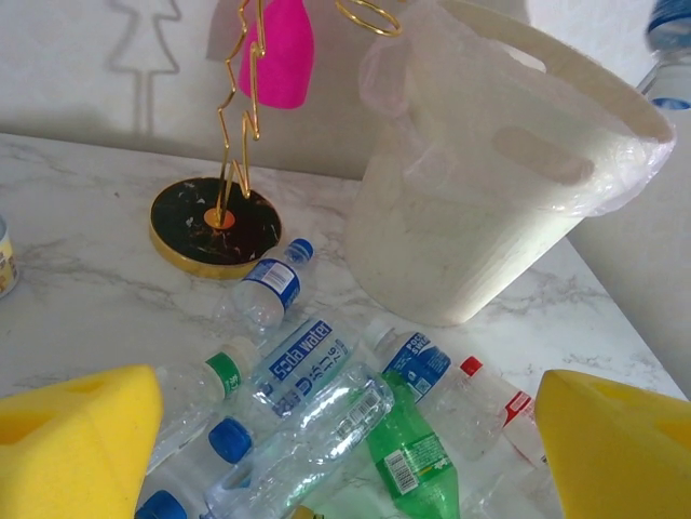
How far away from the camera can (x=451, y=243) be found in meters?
0.43

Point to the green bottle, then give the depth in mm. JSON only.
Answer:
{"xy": [410, 455], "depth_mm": 350}

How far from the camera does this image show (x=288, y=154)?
65.2 centimetres

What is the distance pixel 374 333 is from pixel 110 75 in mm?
440

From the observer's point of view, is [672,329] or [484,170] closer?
[484,170]

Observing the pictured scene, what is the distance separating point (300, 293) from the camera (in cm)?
49.9

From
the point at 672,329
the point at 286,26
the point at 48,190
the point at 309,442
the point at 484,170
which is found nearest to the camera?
the point at 309,442

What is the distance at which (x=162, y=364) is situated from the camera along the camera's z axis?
1.269 feet

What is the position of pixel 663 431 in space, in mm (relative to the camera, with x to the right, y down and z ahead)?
(53, 29, 70)

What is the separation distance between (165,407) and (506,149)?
332 mm

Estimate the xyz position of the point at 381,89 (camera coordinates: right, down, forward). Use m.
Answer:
(0.035, -0.158, 0.395)

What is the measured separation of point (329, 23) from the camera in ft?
1.71

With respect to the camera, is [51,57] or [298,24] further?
[51,57]

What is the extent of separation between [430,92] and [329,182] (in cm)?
32.9

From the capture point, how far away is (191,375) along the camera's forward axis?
0.33 meters

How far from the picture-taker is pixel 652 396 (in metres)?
0.08

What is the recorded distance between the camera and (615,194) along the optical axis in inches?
14.68

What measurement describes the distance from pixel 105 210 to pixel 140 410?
467mm
